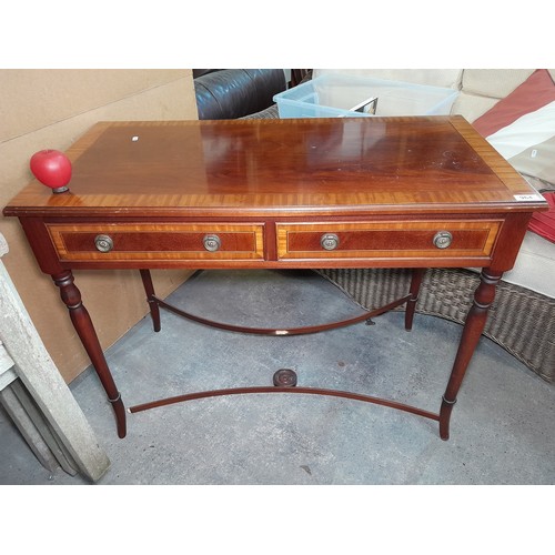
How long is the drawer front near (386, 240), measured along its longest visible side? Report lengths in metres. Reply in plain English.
Judging from the image, the drawer front near (386, 240) is about 0.43m long.

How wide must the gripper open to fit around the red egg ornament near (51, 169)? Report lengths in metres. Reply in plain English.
Side to side, the width of the red egg ornament near (51, 169) is about 0.07m.

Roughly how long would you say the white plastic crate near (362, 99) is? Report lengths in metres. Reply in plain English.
At its longest, the white plastic crate near (362, 99) measures roughly 0.61m.

